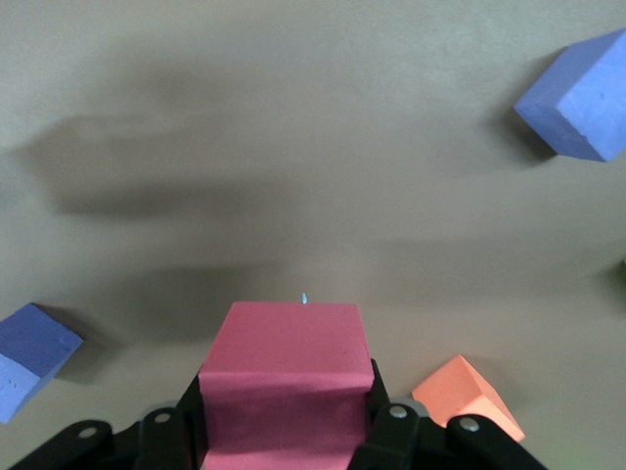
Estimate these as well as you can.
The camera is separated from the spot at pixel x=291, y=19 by 28.2 centimeters.
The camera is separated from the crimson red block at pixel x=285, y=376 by 12.1 centimeters.
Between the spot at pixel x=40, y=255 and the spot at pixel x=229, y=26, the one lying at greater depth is the spot at pixel x=40, y=255.
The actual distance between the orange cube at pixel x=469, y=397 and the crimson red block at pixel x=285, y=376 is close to 26.0 centimeters.
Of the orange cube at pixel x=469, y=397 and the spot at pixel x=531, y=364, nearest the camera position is the orange cube at pixel x=469, y=397.
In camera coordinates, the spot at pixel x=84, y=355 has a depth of 36.7 centimeters.
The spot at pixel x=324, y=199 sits 32.1 centimeters from the camera.
